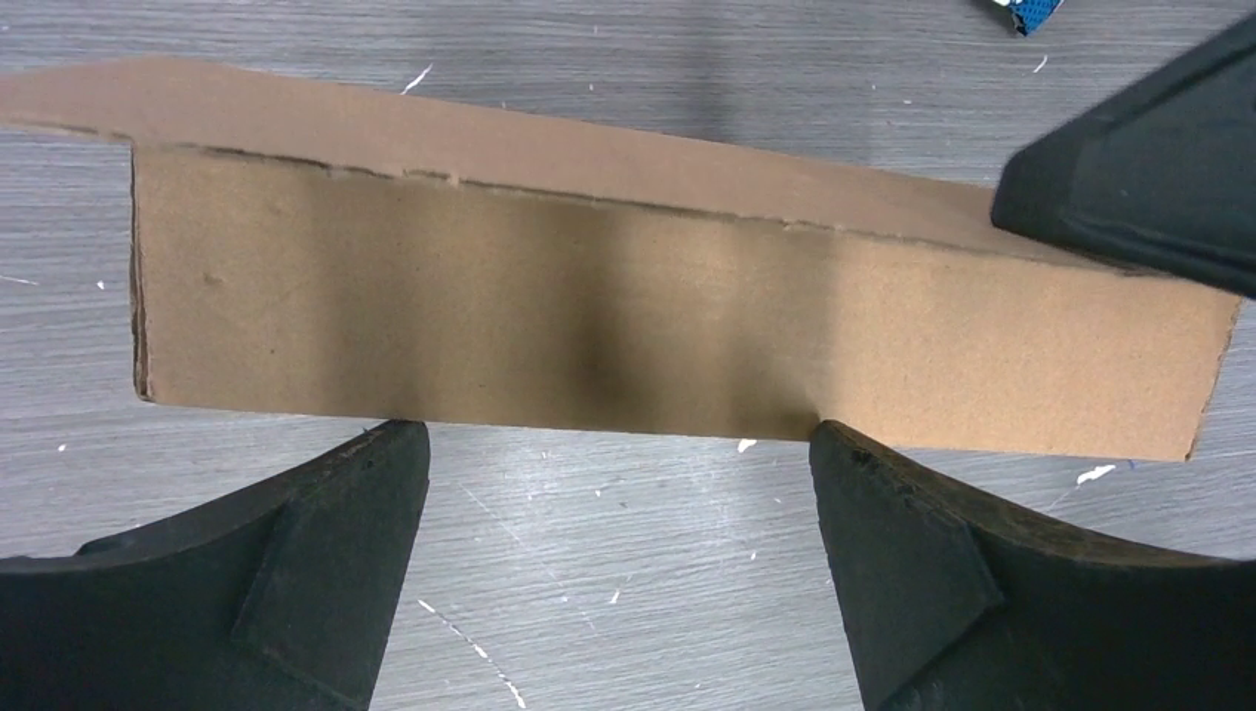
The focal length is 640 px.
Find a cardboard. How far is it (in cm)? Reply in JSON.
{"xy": [430, 259], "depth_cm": 11.6}
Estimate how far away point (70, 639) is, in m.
0.054
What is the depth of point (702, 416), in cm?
13.9
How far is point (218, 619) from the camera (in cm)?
7.2
